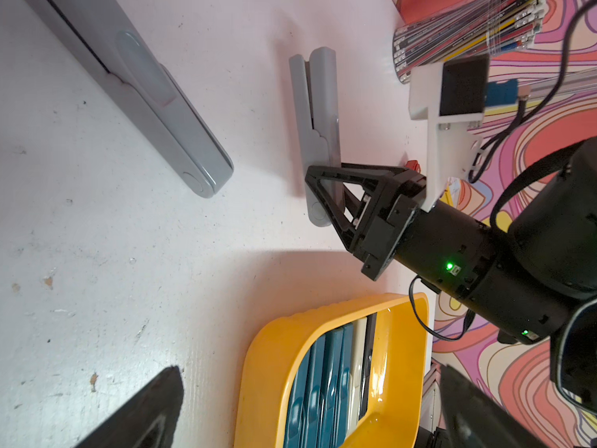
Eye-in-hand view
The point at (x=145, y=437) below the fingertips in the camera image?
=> Yes
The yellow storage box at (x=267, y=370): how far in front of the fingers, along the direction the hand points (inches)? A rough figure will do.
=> ~3 in
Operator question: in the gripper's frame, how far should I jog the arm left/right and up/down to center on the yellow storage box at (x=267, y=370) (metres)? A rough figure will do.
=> Left 0.03 m, down 0.09 m
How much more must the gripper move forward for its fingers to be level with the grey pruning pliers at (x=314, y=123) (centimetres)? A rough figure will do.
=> ~20 cm
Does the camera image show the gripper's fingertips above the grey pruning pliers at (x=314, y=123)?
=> No
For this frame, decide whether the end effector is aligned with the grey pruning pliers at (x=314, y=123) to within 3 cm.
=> No
